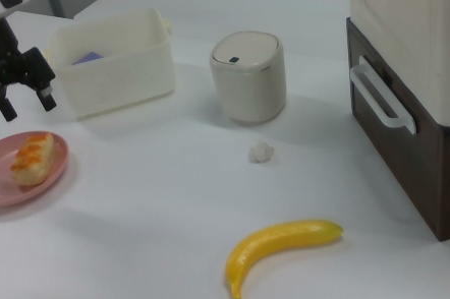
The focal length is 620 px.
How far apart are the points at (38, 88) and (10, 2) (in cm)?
14.3
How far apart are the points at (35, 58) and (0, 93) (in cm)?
12.3
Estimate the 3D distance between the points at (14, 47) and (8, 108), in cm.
12.5
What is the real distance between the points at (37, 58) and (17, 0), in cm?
9.6
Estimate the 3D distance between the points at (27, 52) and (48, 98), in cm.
8.2
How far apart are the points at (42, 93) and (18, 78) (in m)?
0.04
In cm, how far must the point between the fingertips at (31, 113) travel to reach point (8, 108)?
4.7
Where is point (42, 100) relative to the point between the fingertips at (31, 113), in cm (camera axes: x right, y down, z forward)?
3.2, -2.3, -3.6
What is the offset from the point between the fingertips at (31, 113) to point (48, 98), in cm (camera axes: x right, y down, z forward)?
4.1, -2.7, -3.5
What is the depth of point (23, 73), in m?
1.01
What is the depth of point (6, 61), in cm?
99.5
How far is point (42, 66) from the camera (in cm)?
99.1
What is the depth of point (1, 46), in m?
0.98
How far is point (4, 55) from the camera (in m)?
0.99
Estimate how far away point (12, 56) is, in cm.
98.8
